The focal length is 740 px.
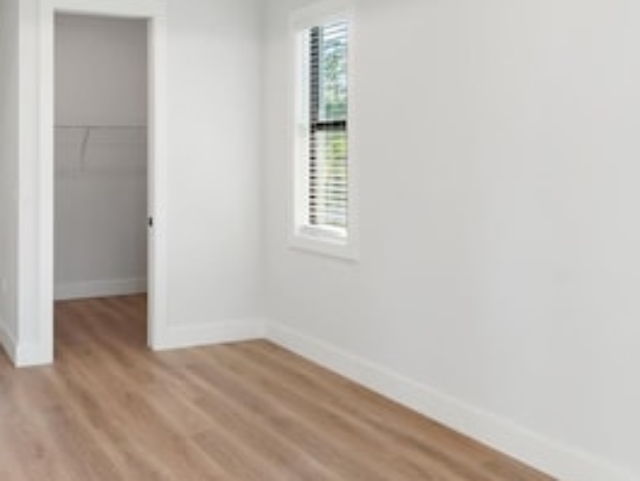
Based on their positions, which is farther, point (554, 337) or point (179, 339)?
point (179, 339)

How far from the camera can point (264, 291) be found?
5.50 meters

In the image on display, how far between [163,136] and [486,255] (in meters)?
2.38

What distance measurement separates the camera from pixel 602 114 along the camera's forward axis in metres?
3.10

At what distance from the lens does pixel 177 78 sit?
16.4ft

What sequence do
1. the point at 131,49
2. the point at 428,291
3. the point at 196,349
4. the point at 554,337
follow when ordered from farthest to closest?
1. the point at 131,49
2. the point at 196,349
3. the point at 428,291
4. the point at 554,337

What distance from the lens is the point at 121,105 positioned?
7304 millimetres

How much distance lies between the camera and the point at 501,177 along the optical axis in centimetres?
356

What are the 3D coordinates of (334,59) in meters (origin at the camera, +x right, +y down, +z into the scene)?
(0.07, -1.16, 4.74)

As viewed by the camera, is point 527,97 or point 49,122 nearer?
point 527,97

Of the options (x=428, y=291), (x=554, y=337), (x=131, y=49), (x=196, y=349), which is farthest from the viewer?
(x=131, y=49)

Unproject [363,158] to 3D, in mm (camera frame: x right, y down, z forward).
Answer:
(232, -487, 4410)

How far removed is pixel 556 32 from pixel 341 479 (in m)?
2.08

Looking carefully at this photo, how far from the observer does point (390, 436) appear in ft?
12.2

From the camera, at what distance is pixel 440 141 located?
12.7 ft

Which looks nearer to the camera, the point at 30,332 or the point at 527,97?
the point at 527,97

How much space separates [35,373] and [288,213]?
1971 millimetres

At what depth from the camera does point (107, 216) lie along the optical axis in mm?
7258

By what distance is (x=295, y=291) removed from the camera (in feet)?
16.8

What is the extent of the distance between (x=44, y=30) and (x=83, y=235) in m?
3.04

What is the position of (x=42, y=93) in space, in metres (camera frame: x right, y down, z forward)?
(-1.76, -0.93, 4.45)

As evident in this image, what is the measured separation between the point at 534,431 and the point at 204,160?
9.18 feet

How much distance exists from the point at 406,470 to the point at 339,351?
1400 millimetres
